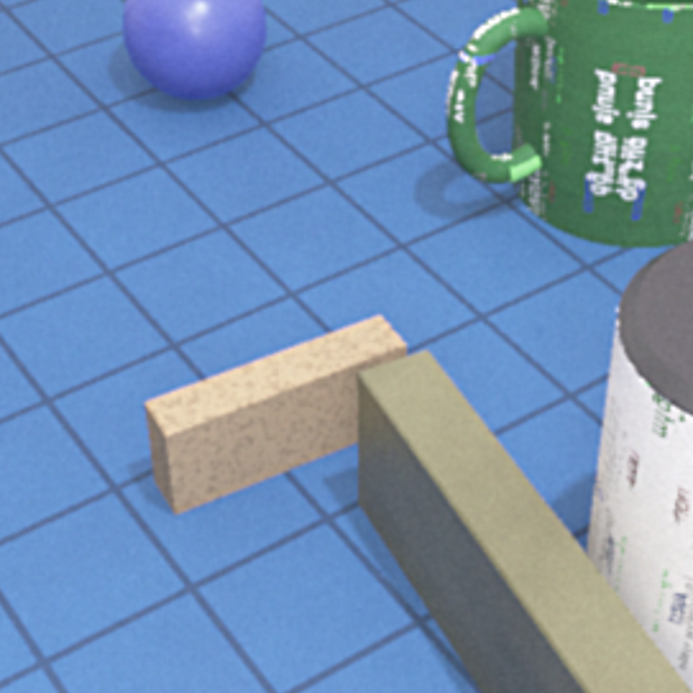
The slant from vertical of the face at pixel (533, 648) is 0 deg.
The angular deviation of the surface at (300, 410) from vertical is 0 deg.
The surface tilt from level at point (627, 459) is 90 deg.
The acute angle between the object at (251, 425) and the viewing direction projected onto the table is 62 deg.
